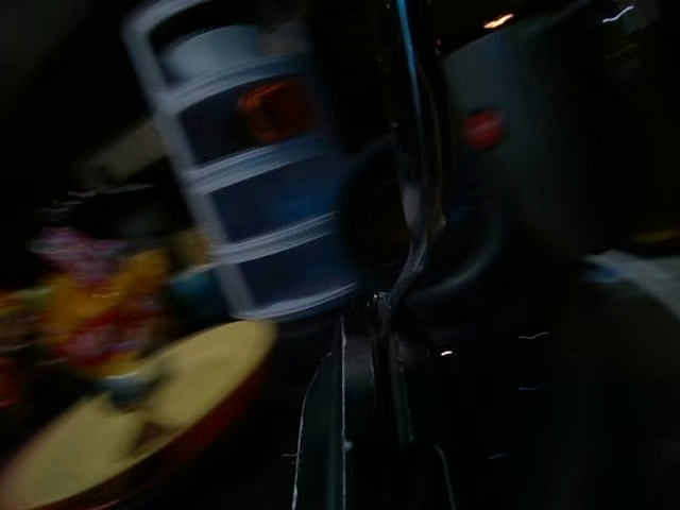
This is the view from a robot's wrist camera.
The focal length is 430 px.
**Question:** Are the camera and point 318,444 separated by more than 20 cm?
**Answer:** Nope

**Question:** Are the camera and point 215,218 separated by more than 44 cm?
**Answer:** Yep

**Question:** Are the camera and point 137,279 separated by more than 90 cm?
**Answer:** Nope

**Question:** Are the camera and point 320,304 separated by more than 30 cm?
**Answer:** Yep

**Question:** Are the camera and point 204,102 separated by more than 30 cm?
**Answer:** Yep

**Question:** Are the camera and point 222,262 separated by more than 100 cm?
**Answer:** Nope

